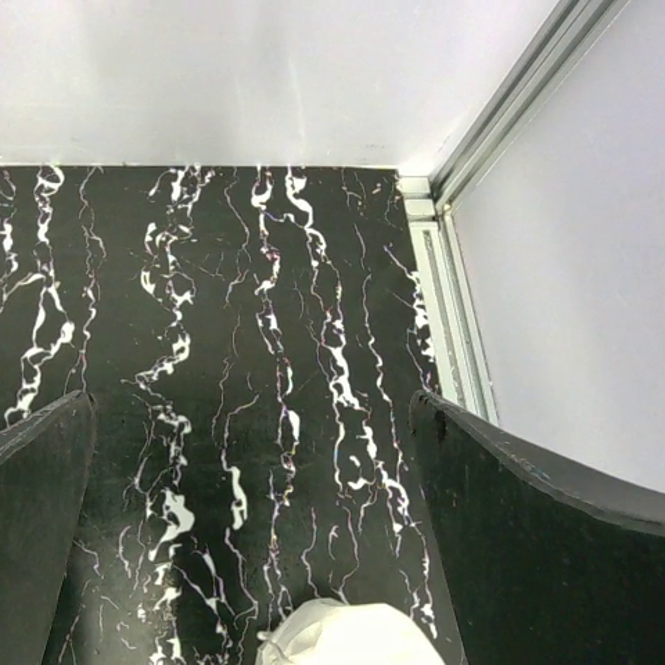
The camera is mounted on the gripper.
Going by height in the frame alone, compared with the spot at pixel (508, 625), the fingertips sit higher.
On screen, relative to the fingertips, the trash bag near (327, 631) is lower.
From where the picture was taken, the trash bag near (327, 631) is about 360mm away.
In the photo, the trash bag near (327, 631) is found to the right of the gripper.
